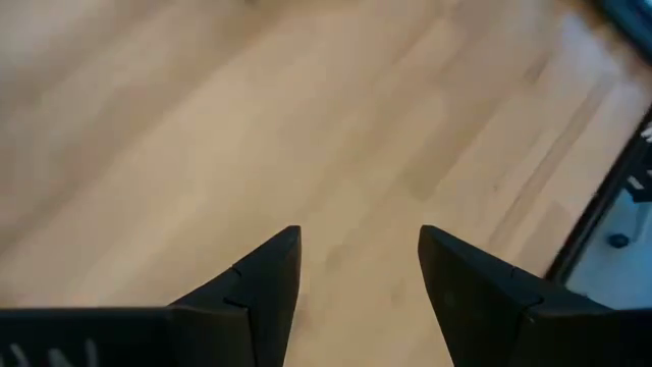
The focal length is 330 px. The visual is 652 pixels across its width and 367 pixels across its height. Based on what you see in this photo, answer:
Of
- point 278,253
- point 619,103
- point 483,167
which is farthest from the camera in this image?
point 619,103

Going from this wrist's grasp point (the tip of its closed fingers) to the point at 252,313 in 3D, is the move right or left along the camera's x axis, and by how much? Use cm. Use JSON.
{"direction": "left", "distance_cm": 2.4}

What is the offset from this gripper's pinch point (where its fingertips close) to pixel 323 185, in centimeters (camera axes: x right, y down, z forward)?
(-1.7, -2.1, 27.5)

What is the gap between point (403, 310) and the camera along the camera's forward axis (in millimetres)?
383

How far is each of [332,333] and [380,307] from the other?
62mm

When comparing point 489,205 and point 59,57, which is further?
point 489,205

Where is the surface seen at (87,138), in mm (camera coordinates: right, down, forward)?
(-252, -51, 340)

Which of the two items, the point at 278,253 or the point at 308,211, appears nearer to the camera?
the point at 278,253

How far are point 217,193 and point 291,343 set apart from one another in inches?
7.11

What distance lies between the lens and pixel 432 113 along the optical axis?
16.85 inches

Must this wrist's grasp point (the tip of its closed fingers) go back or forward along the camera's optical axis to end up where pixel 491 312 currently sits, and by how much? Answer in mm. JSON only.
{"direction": "back", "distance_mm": 47}

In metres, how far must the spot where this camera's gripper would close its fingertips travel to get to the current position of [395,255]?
0.30

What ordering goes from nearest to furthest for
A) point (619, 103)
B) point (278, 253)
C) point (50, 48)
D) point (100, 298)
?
point (278, 253), point (100, 298), point (50, 48), point (619, 103)

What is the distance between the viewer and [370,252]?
1.263 feet

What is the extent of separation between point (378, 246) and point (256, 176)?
0.16m

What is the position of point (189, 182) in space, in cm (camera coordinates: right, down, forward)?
(-15.0, -0.4, 35.5)

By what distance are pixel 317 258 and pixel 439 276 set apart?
0.29 m

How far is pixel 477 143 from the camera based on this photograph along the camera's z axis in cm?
43.6

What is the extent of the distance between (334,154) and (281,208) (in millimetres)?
89

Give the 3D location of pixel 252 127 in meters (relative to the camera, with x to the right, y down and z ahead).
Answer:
(-0.088, -0.067, 0.377)

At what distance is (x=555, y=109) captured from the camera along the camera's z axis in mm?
471

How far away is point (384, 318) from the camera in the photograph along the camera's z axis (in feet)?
1.24

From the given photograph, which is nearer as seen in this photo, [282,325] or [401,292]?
[282,325]

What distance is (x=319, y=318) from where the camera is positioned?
14.27 inches

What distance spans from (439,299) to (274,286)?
0.04 meters

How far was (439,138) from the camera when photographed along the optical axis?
0.42m

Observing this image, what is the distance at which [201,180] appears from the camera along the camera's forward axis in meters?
0.36
